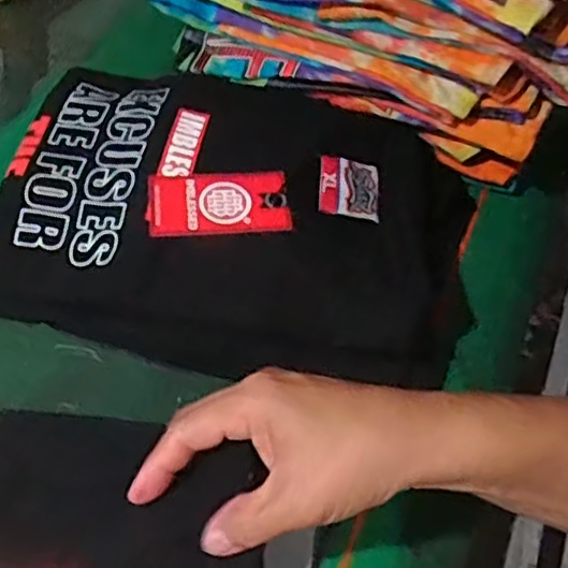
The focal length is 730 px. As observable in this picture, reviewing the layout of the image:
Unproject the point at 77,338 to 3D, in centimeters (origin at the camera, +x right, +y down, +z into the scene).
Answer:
(-13.2, 3.5, 46.0)

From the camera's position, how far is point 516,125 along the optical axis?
54.5cm

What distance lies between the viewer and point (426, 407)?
0.341 m

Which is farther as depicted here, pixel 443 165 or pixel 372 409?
pixel 443 165

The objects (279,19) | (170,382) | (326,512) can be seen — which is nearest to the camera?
(326,512)

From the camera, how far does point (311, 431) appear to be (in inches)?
12.79

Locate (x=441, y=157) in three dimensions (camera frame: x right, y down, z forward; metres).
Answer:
(0.123, -0.100, 0.577)

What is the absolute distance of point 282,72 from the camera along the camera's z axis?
557 millimetres

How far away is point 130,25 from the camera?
2.223 feet

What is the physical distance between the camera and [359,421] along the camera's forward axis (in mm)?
328

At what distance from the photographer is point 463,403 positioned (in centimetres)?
34.7

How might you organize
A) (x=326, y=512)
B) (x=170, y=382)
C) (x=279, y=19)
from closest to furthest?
1. (x=326, y=512)
2. (x=170, y=382)
3. (x=279, y=19)

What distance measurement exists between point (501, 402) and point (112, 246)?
0.802ft

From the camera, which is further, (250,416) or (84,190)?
(84,190)

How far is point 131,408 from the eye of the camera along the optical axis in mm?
445

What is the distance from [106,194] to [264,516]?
23.9 centimetres

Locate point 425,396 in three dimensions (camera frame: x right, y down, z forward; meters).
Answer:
(0.065, 0.051, 0.346)

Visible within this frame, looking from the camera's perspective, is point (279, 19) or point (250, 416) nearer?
point (250, 416)

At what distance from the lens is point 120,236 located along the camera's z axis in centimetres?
45.4

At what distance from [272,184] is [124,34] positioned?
294mm

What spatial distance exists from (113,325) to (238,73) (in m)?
0.234

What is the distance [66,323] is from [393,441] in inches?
9.16

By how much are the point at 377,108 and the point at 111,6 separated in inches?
12.39
